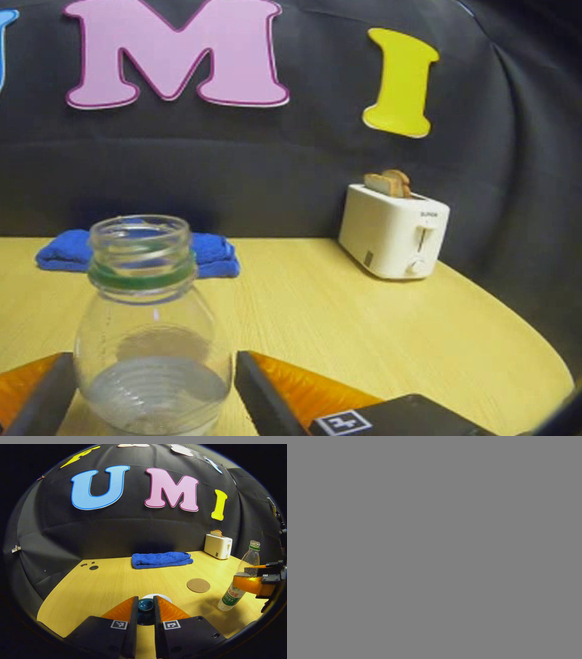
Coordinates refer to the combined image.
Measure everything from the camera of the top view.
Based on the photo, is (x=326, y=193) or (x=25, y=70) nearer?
(x=25, y=70)

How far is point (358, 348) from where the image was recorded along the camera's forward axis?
367 millimetres

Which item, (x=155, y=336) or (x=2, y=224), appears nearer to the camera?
(x=155, y=336)

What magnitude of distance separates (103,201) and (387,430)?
657 millimetres

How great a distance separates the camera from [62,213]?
565 mm

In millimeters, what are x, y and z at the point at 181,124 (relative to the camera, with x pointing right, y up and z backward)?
(-187, 203, -574)

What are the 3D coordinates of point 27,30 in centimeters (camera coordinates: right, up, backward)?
(-41.3, 44.3, -38.6)

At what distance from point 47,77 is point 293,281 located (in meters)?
0.60

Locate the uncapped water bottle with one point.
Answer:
[153, 345]

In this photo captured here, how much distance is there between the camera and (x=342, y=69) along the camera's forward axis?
61.9 cm

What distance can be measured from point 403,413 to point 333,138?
25.11 inches

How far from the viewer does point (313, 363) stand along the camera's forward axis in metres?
0.33

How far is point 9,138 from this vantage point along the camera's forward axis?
0.46 meters

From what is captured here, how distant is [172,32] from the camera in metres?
0.49

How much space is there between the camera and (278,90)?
1.972 feet

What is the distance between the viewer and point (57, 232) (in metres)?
0.58

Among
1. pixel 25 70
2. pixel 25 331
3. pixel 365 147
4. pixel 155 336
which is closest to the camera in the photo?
pixel 155 336

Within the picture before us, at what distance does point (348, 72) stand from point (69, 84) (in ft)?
1.76
